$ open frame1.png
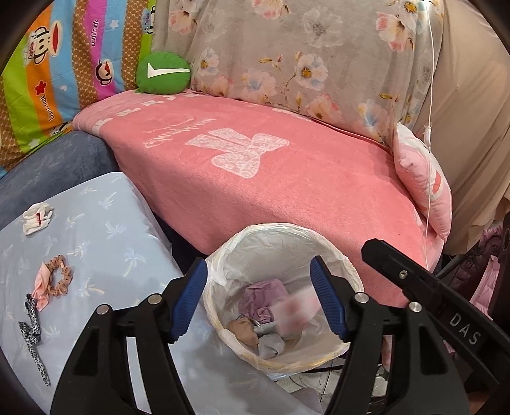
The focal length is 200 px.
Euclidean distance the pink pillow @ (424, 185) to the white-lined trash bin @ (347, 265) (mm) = 420
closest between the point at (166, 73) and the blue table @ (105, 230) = blue table @ (105, 230)
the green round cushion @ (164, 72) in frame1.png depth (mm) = 834
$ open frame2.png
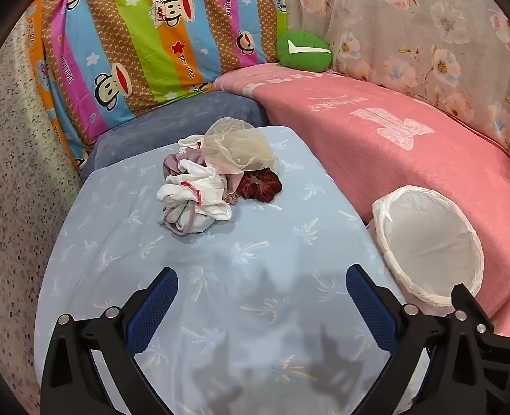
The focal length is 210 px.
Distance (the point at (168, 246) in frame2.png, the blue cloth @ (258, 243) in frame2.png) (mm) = 142
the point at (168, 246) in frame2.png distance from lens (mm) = 302
